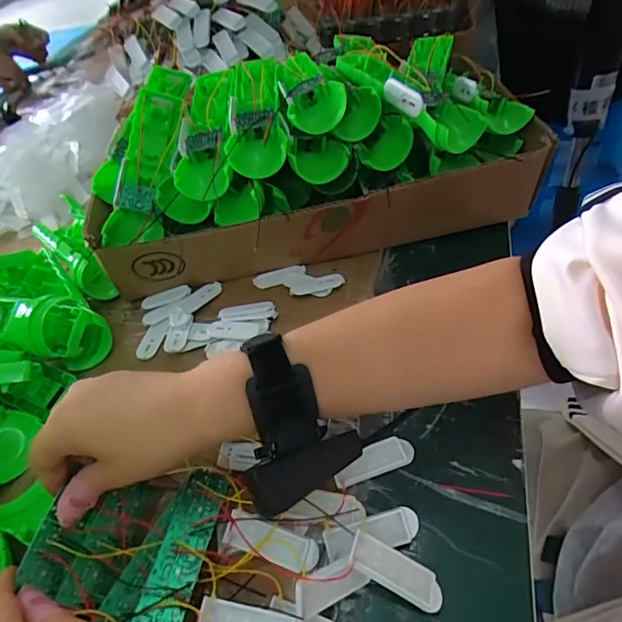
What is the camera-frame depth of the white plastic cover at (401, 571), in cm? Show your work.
Opposite edges: (352, 546), (442, 600)
True size across the line of sight ≈ 6.0 cm
Size in pixels = √((442 - 352)² + (600 - 546)²) = 105 px
Focal length ≈ 460 px
Distance from the camera = focal length · true size / size in pixels = 460 · 6.0 / 105 = 26.3 cm
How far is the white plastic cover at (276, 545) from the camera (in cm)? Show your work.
Opposite edges: (226, 525), (318, 560)
True size across the line of sight ≈ 6.0 cm
Size in pixels = √((318 - 226)² + (560 - 525)²) = 98 px
Distance from the camera = focal length · true size / size in pixels = 460 · 6.0 / 98 = 28.2 cm
